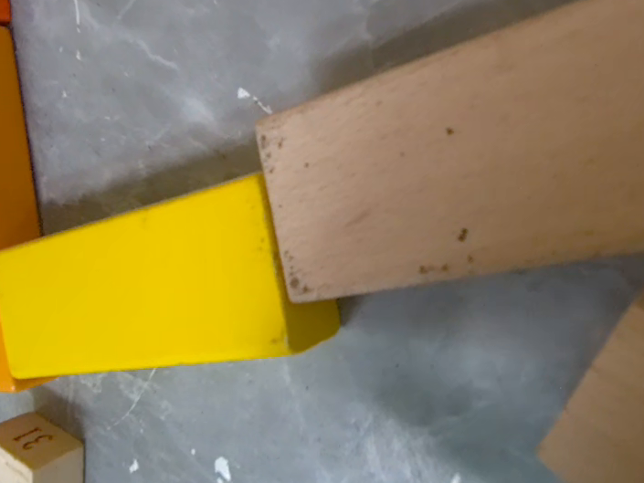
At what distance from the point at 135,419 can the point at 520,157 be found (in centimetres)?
11.9

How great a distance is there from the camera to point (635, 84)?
0.07m

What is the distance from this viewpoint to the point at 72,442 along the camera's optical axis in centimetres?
17.4

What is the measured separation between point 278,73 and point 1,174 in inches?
3.39

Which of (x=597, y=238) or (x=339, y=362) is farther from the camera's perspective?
(x=339, y=362)

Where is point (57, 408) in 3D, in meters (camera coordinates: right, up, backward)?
(-0.072, -0.042, -0.180)

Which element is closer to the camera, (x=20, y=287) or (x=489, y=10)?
(x=489, y=10)

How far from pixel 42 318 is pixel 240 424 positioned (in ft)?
0.17

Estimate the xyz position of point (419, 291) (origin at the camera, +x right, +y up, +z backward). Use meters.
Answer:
(0.018, -0.008, -0.110)

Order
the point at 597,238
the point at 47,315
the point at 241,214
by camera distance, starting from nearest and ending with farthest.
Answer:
the point at 597,238 → the point at 241,214 → the point at 47,315

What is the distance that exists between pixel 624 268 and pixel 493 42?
3.7cm

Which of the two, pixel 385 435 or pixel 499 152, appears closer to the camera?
pixel 499 152

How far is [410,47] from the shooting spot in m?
0.10

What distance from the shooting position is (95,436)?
0.17 m

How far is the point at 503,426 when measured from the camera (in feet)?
0.34

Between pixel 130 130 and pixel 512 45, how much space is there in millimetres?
98

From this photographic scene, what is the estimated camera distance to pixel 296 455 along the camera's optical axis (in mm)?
132

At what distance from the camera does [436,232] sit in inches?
3.53

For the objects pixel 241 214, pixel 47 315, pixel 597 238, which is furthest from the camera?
pixel 47 315

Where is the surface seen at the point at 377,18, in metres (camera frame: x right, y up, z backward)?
(0.010, 0.037, -0.107)

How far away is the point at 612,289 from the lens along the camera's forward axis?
0.299 ft

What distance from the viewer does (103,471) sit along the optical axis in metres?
0.17

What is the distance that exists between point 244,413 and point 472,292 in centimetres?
6.1
